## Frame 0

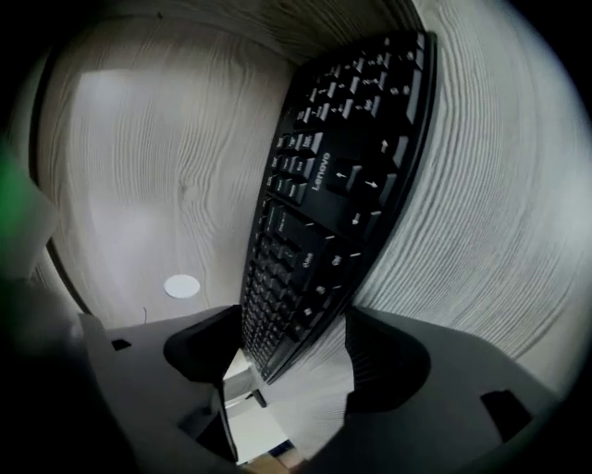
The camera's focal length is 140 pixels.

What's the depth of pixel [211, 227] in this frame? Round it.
Roughly 15 centimeters.
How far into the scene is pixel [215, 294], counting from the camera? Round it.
Roughly 20 centimeters.
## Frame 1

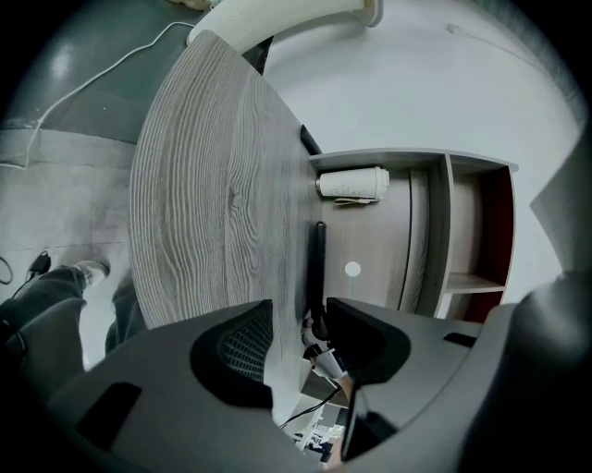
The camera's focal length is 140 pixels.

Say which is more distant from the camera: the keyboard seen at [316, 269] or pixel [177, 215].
The keyboard seen at [316, 269].
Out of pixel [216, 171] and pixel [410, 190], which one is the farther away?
Pixel [410, 190].
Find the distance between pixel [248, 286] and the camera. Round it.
Roughly 18 centimeters.
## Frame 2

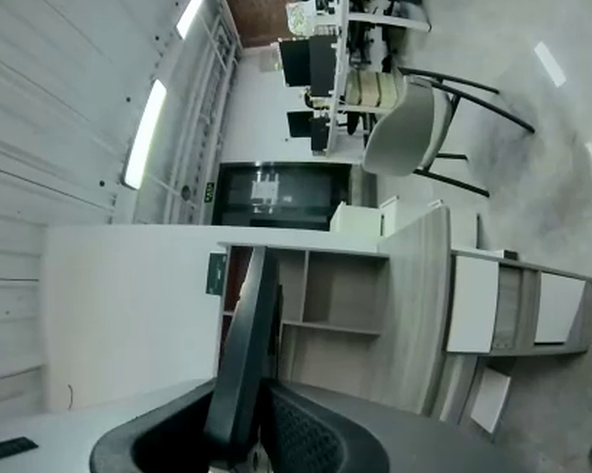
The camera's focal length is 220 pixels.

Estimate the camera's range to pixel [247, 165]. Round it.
Roughly 352 centimeters.
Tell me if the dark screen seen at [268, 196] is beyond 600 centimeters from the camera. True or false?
False.
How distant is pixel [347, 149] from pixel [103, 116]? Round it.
Roughly 320 centimeters.
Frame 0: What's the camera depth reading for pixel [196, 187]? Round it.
Roughly 12 centimeters.
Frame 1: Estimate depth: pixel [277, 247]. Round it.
Roughly 23 centimeters.
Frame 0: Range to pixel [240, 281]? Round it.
Roughly 22 centimeters.
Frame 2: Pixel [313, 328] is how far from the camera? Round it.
Roughly 80 centimeters.
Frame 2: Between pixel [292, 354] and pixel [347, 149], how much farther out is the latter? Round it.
Roughly 263 centimeters.
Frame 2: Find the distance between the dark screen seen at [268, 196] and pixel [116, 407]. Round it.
Roughly 348 centimeters.
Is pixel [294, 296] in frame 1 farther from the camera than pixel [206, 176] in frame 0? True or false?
True.
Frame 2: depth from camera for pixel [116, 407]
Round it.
Roughly 5 centimeters.
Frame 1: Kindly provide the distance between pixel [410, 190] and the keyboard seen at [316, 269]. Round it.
Roughly 36 centimeters.
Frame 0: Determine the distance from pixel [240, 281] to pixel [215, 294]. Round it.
Roughly 5 centimeters.
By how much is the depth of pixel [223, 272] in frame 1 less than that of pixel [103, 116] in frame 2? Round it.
131 centimeters.
